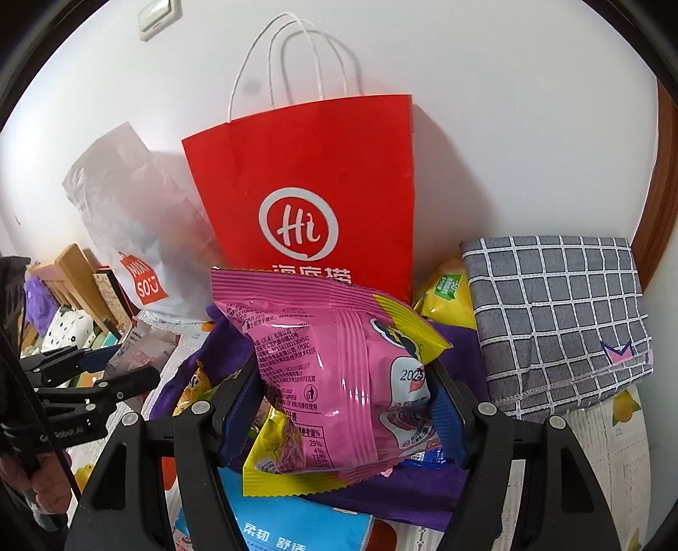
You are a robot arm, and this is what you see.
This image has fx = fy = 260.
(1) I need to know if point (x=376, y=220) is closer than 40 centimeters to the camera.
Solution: yes
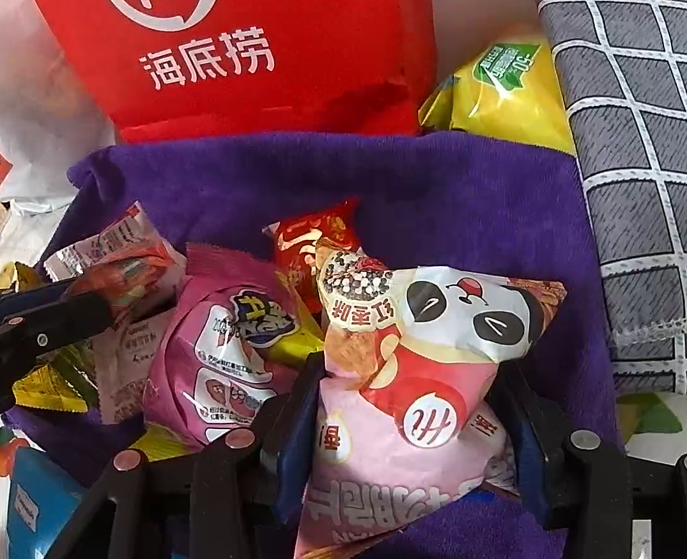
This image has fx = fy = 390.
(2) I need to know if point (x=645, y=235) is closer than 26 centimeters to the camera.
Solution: yes
